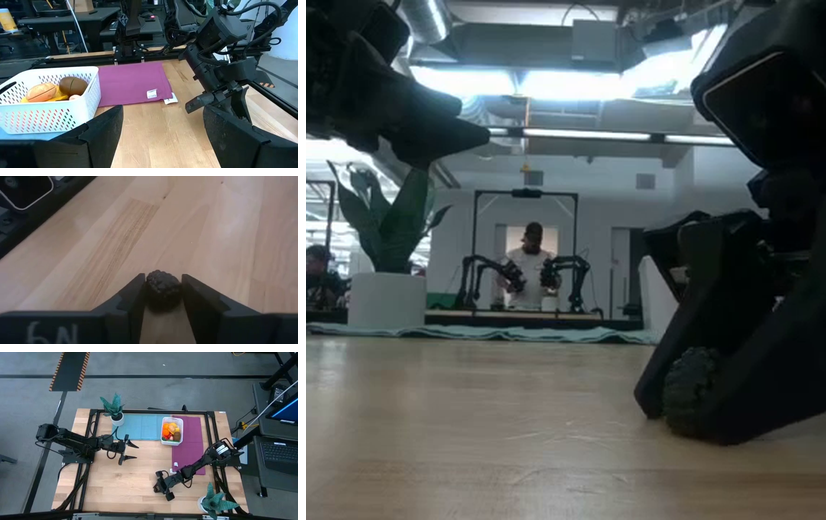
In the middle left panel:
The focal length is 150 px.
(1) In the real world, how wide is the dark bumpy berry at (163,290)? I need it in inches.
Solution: It's about 0.9 in across.
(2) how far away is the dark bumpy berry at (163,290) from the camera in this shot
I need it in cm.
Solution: 9.6 cm, roughly.
